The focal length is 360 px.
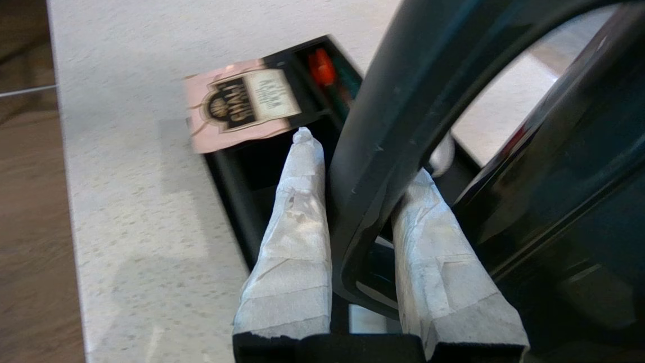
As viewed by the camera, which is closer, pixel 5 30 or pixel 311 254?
pixel 311 254

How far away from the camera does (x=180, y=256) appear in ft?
0.872

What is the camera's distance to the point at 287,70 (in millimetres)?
291

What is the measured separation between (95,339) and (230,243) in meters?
0.102

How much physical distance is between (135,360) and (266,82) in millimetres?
209

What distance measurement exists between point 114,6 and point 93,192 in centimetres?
30.6

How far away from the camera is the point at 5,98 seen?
4.624 ft

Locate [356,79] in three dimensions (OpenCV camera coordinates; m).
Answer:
(0.028, -0.081, 0.287)

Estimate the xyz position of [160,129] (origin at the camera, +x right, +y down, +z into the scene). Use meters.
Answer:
(-0.153, -0.049, 0.342)

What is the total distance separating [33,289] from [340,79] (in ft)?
3.654

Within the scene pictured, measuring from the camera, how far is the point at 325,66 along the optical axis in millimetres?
293

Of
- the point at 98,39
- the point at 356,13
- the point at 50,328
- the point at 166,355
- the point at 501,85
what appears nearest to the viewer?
the point at 166,355

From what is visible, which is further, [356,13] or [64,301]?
[64,301]

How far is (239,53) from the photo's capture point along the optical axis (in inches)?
17.08

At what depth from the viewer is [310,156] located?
12.0 cm

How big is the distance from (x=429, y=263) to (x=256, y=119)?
7.90 inches

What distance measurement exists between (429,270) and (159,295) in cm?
22.0

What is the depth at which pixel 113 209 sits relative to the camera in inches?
11.14

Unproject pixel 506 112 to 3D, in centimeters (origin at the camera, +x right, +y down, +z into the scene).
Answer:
(23.0, -8.5, 44.3)

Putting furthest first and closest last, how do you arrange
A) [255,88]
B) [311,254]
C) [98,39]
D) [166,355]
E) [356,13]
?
[356,13], [98,39], [255,88], [166,355], [311,254]

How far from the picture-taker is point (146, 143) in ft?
1.078

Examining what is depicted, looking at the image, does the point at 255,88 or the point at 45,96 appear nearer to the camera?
the point at 255,88

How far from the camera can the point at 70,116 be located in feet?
1.111
